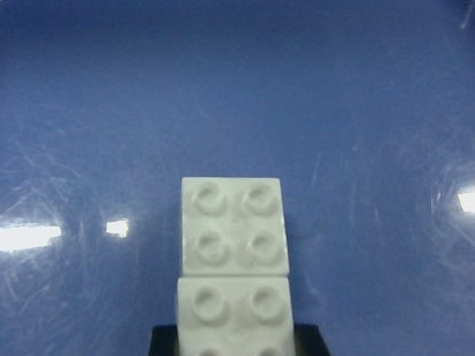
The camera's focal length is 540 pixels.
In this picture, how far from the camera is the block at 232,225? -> 16.4cm
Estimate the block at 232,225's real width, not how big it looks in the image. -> 3.1cm
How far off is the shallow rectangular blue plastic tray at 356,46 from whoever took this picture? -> 22.9cm
